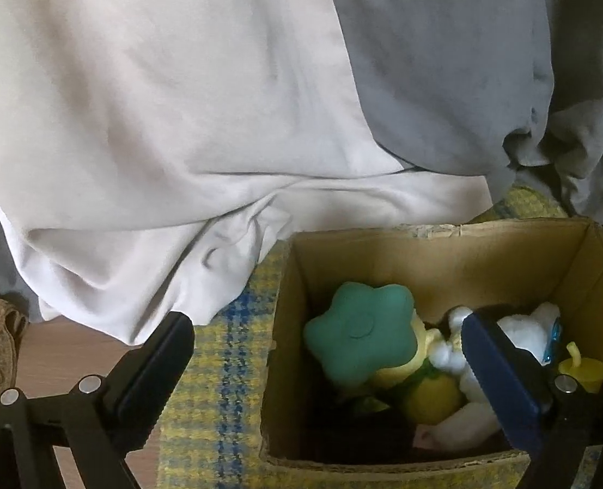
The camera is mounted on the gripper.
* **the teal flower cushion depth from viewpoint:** 209mm
